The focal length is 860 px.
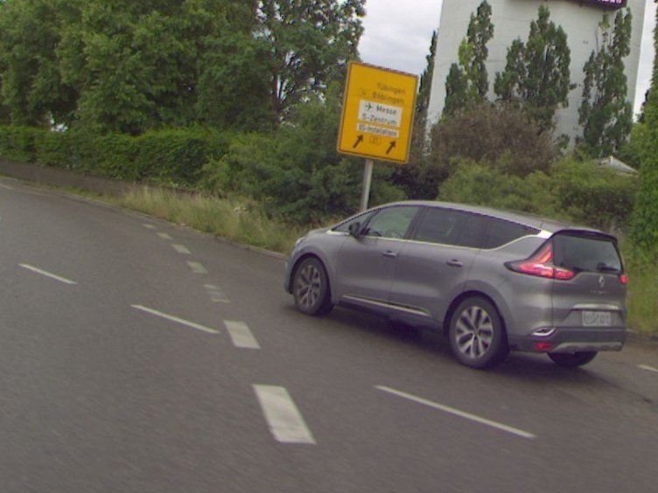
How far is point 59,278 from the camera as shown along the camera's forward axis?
11.9 metres

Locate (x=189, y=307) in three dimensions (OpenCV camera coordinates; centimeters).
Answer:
(-162, 68, 1063)

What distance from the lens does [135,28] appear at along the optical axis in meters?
38.5

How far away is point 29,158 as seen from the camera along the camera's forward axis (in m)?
45.0

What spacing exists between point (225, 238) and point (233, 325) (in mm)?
12069

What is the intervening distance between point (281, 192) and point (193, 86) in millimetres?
21036

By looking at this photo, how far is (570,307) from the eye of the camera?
26.9ft

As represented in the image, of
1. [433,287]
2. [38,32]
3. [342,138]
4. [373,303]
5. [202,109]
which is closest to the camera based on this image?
[433,287]

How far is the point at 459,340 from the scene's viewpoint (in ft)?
30.2

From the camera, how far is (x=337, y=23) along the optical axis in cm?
3517

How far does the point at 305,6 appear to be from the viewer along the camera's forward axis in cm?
3415

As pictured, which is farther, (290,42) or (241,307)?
(290,42)

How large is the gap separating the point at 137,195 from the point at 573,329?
2318 centimetres

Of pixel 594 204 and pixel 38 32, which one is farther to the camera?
pixel 38 32

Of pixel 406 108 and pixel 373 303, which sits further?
pixel 406 108

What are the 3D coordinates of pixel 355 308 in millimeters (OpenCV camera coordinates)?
(336, 713, 10323)

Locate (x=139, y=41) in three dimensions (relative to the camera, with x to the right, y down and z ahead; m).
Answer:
(-7.92, -8.40, 37.66)

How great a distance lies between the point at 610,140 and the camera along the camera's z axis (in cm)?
5256

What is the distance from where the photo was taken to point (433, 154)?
25099mm

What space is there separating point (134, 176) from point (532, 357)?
95.2ft

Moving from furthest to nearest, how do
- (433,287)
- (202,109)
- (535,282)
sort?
(202,109) > (433,287) > (535,282)

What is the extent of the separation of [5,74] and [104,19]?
13.0 m

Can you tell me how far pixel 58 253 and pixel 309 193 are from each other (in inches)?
289
